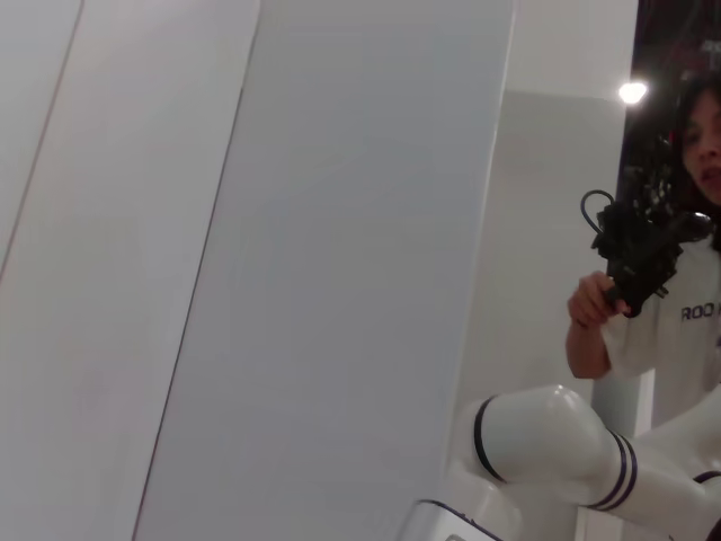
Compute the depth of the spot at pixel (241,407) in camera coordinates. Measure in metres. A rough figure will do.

0.99m

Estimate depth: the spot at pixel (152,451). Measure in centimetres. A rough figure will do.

98cm

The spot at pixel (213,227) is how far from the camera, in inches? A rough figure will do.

41in

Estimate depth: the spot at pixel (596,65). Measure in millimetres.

2099mm

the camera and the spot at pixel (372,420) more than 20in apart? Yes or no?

yes

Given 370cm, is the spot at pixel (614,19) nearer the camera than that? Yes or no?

yes

